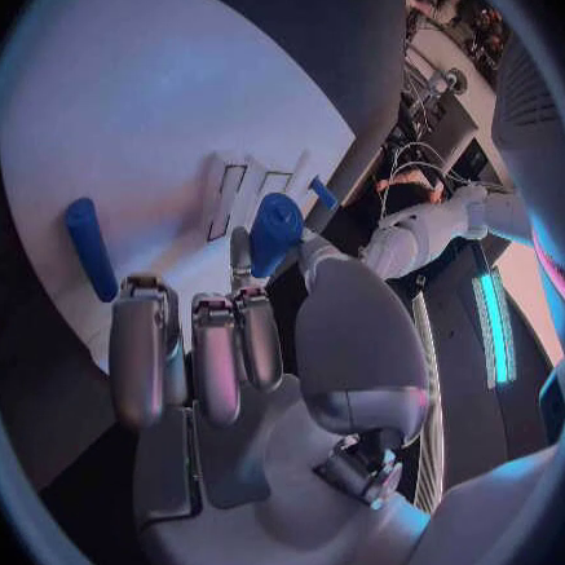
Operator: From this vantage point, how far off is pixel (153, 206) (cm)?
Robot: 8.1 centimeters
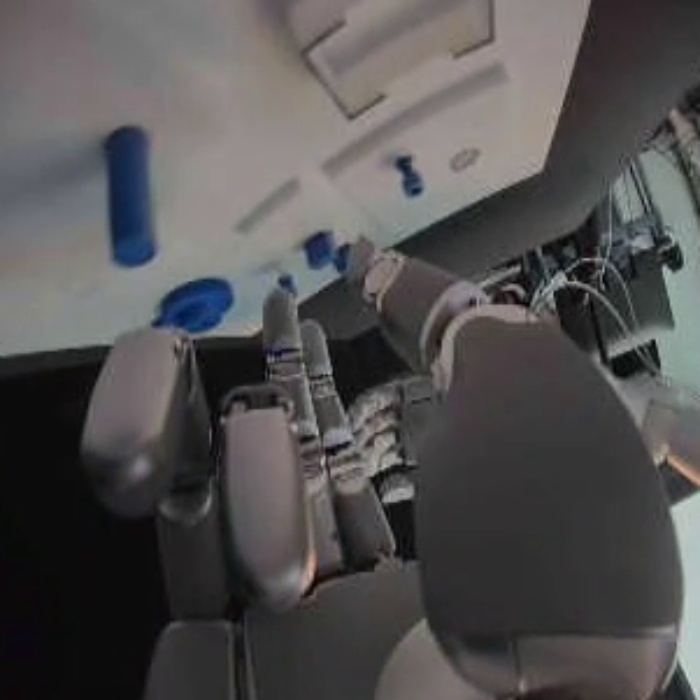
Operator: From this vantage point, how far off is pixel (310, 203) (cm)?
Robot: 20.3 centimeters
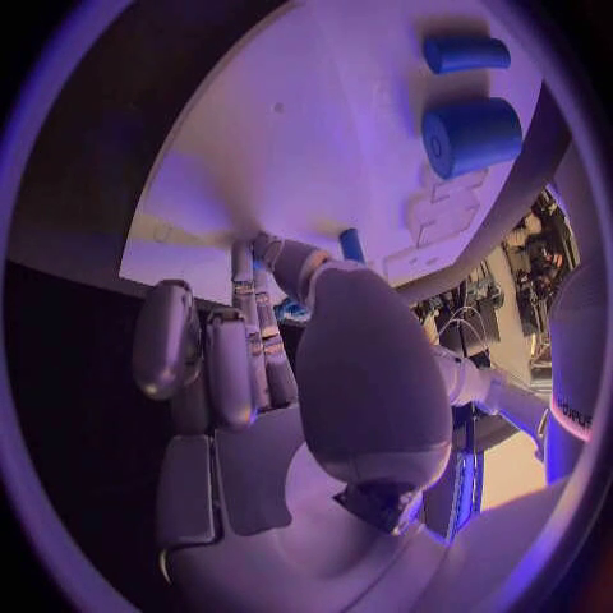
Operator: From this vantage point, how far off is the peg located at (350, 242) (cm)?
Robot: 13.1 centimeters
